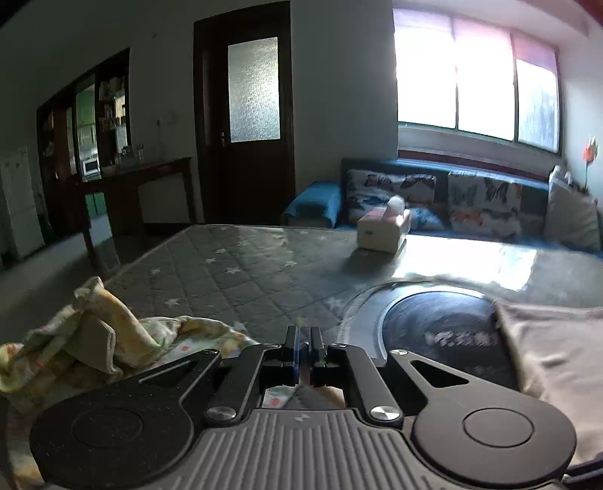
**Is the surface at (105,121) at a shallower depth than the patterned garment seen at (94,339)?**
No

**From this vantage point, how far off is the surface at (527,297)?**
0.35 metres

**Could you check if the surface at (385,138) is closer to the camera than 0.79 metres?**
No

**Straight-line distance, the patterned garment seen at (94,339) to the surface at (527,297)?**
0.58 metres

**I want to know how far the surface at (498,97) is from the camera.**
1.92 metres

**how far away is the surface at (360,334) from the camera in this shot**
0.32 metres

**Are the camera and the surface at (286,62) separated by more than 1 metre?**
Yes

